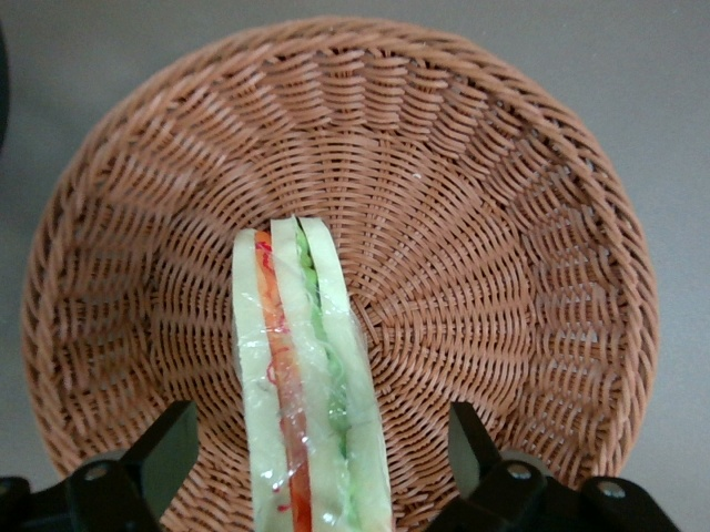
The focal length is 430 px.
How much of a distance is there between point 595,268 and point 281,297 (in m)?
0.149

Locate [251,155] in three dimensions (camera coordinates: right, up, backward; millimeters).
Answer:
(-57, 62, -229)

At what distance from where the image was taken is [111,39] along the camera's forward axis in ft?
0.766

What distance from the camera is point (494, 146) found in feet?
0.692

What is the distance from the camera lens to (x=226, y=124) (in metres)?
0.211

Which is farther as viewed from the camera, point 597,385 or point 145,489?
point 597,385

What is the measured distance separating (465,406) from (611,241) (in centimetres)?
11.0

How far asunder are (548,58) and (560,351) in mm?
164

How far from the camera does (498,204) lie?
0.777 ft

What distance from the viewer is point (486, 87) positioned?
7.38 inches

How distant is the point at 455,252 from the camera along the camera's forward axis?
23.3 cm

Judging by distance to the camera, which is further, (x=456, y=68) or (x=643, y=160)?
(x=643, y=160)

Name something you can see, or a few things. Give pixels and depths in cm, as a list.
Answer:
- sandwich (305, 388): 16.3 cm

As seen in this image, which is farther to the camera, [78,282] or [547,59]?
[547,59]

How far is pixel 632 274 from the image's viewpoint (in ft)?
0.627

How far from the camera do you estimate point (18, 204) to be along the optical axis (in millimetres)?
241

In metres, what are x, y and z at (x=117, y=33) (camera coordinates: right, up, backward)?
(-0.132, 0.130, -0.233)

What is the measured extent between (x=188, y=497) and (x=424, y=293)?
0.553 feet
